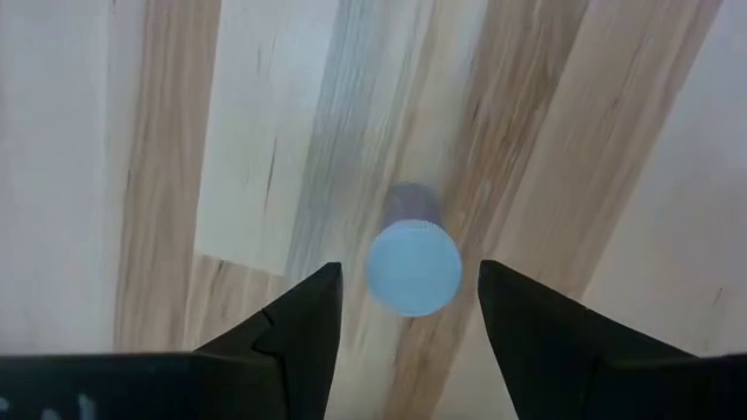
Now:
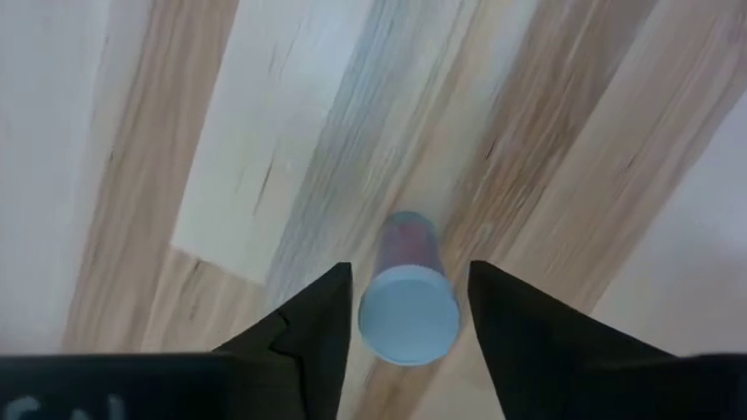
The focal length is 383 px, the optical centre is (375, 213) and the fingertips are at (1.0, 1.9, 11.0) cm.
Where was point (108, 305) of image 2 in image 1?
[147, 312]
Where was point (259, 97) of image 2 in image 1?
[252, 97]
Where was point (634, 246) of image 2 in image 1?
[636, 179]
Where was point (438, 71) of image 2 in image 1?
[413, 45]
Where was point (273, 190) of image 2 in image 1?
[278, 183]
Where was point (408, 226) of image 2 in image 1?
[409, 196]
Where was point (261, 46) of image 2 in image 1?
[247, 49]
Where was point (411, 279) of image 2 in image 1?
[414, 231]
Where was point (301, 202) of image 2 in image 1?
[306, 191]
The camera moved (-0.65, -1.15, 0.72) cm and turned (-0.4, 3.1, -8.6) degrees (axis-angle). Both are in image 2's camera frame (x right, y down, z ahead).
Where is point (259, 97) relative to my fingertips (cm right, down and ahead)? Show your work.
In image 1: (252, 97)
Lens distortion: small
With the camera's turn undone = (252, 97) rotated by (0.4, -3.1, 8.6) degrees = (248, 73)
Shift in y = 73 - 97 = -24 px
Pixels from centre = 73 - 213 = -140 px
Depth = (focal length · move down - pixels from centre · move ahead) / shift = (383 · (-1.15) - (-140) · 0.72) / (-24) = (-440.45 - (-100.8)) / (-24) = -339.65 / (-24) = 14.2 cm
Right of the camera = (x - centre x) · depth / focal length = (259 - 375) · 14.2 / 383 = -4.3 cm
Down from the camera = (y - centre y) · depth / focal length = (97 - 213) · 14.2 / 383 = -4.3 cm
Offset = (right, down, depth) - fingertips = (-4.3, -4.3, 14.2) - (1.0, 1.9, 11.0) = (-5.3, -6.2, 3.2) cm
If I closed now, would that point be between the fingertips? no
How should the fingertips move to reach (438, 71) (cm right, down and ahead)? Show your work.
In image 1: (413, 45)
Lens distortion: small
With the camera's turn undone = (413, 45) rotated by (0.4, -3.1, 8.6) degrees = (417, 49)
Shift in y = 49 - 71 = -22 px
Pixels from centre = 49 - 213 = -164 px
Depth = (focal length · move down - pixels from centre · move ahead) / shift = (383 · (-1.15) - (-164) · 0.72) / (-22) = (-440.45 - (-118.08)) / (-22) = -322.37 / (-22) = 14.7 cm
Right of the camera = (x - centre x) · depth / focal length = (438 - 375) · 14.7 / 383 = 2.4 cm
Down from the camera = (y - centre y) · depth / focal length = (71 - 213) · 14.7 / 383 = -5.5 cm
Offset = (right, down, depth) - fingertips = (2.4, -5.5, 14.7) - (1.0, 1.9, 11.0) = (1.4, -7.4, 3.7) cm
If I closed now, would that point be between the fingertips? no
